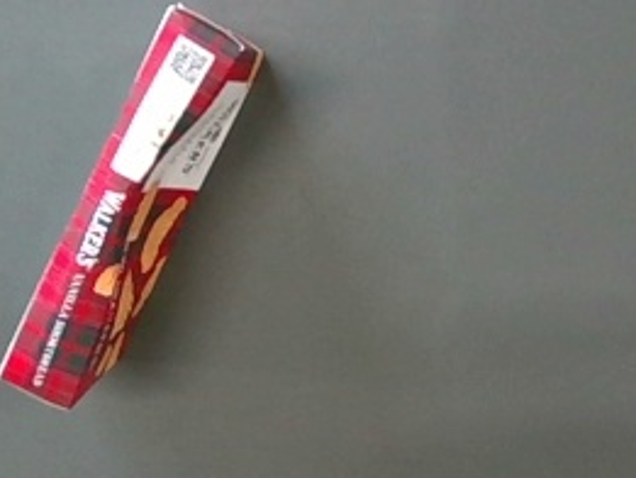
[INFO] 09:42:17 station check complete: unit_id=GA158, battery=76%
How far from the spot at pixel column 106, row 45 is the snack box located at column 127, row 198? 13.4 cm.
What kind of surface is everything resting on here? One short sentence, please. It is a plain, smooth grey surface.
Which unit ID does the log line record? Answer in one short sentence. The log line records unit ID GA158.
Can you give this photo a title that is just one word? Shortbread
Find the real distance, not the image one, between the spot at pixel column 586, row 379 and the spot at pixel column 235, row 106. 26.8 cm.
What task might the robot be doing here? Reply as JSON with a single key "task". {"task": "possibly getting ready to pick up a box of shortbread"}
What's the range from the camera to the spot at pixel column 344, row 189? 56.8 cm.
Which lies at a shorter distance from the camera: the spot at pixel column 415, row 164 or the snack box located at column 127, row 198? The snack box located at column 127, row 198.
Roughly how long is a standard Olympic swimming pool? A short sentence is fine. An Olympic swimming pool is 50 metres long.
